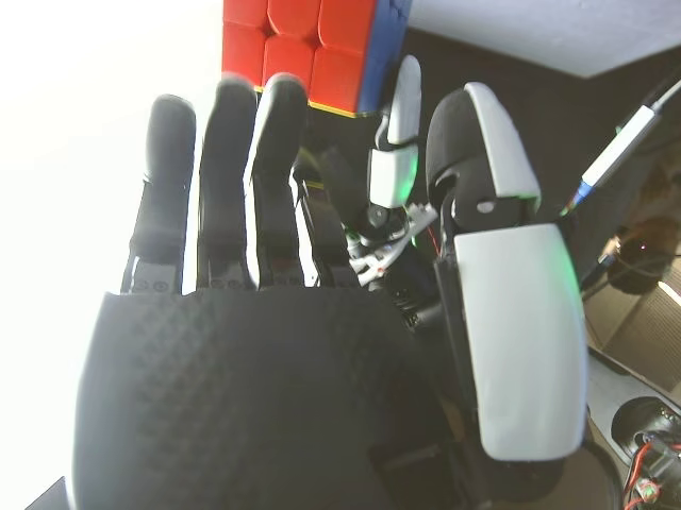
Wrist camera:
Input: quick q: the spot at pixel (662, 99) farther from cam than the spot at pixel (650, 405)? Return a boolean.
Output: false
Input: How far off is the spot at pixel (605, 133) from whoever took this picture?
Output: about 0.834 metres
Input: What's the z-distance of the spot at pixel (640, 405) from the camera?
Output: about 0.426 metres
Input: Estimate the distance that separates the spot at pixel (647, 281) and the spot at pixel (618, 143).
Output: about 1.365 metres
Input: What depth would a depth sensor at the camera report for the spot at pixel (618, 143)?
Output: about 0.383 metres
Input: I need to know: is the spot at pixel (647, 281) over 1 metre from the camera? Return a boolean.
Output: true
